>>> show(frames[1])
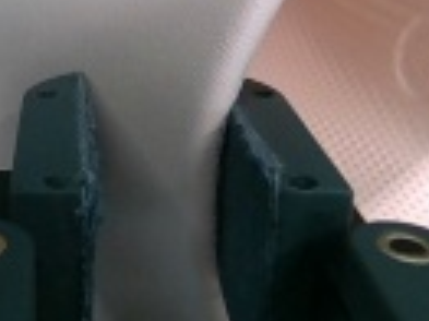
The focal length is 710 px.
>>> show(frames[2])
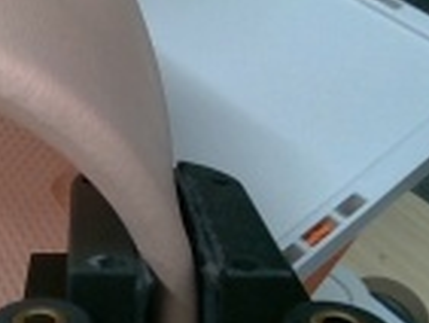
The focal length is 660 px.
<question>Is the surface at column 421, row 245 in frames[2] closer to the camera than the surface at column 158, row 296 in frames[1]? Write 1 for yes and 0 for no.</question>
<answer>0</answer>
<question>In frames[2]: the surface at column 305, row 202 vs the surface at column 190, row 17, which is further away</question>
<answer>the surface at column 190, row 17</answer>
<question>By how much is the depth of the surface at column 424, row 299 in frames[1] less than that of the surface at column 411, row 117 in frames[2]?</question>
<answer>0.159 m</answer>
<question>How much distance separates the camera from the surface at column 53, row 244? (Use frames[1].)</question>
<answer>0.076 m</answer>
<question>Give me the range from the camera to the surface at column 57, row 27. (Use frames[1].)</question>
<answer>0.117 m</answer>
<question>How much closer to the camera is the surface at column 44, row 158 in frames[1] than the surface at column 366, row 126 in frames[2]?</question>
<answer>0.141 m</answer>
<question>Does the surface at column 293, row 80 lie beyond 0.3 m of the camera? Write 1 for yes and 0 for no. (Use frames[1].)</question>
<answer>0</answer>
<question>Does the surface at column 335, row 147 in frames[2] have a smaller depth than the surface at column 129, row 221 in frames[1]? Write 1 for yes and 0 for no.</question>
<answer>0</answer>
